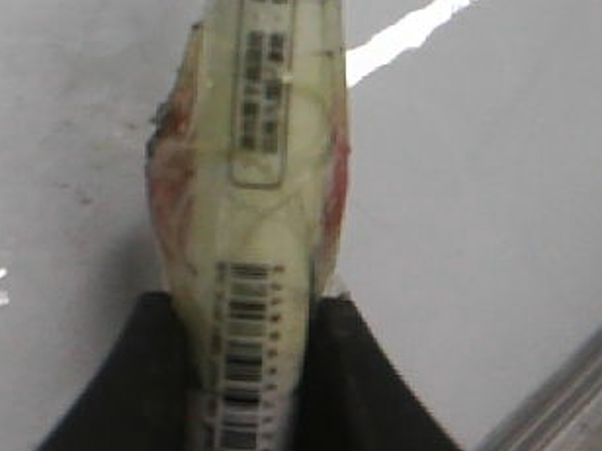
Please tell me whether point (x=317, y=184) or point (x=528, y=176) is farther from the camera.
My answer is point (x=528, y=176).
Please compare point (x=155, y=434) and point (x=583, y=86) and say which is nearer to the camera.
Point (x=155, y=434) is closest.
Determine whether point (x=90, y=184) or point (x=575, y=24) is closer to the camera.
Point (x=90, y=184) is closest.
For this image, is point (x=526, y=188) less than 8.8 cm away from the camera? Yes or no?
No
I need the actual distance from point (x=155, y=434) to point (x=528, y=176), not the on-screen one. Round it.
Around 12 cm, point to point.
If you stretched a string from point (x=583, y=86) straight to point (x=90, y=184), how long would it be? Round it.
The distance is about 10 cm.
